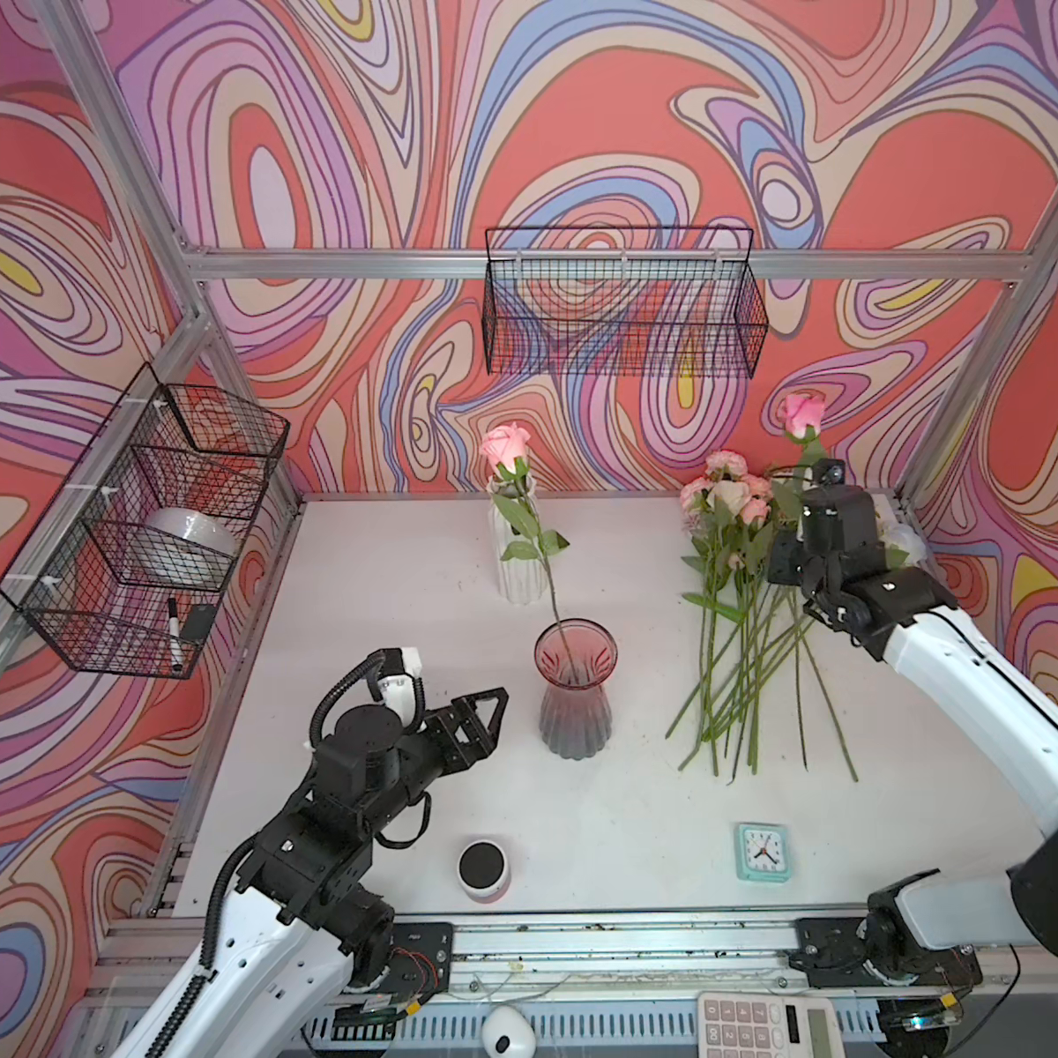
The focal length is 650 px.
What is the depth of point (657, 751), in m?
0.91
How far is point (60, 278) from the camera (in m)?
0.71
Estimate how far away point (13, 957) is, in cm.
63.5
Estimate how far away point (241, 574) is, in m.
1.10
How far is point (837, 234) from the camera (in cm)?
92.8
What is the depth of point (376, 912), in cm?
65.9
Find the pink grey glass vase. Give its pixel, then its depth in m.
(575, 658), 0.820 m
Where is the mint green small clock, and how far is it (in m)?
(763, 848), 0.809 m
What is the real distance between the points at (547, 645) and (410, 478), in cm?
60.1
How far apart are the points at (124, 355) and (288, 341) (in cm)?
25.9
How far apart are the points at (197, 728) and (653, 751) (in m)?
0.67
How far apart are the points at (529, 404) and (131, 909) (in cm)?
91.1
